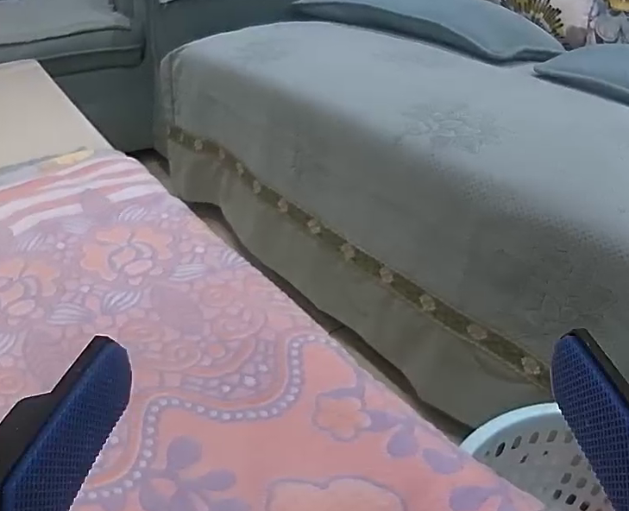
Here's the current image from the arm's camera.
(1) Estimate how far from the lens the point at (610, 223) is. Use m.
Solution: Estimated at 0.489m.
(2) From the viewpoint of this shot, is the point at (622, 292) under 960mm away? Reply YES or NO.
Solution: YES
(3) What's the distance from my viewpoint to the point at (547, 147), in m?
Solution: That's 0.613m.
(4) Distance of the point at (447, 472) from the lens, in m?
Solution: 0.257m.
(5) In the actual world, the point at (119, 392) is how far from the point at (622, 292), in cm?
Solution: Close to 51.8cm.
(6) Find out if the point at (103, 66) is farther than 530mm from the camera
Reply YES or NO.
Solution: YES
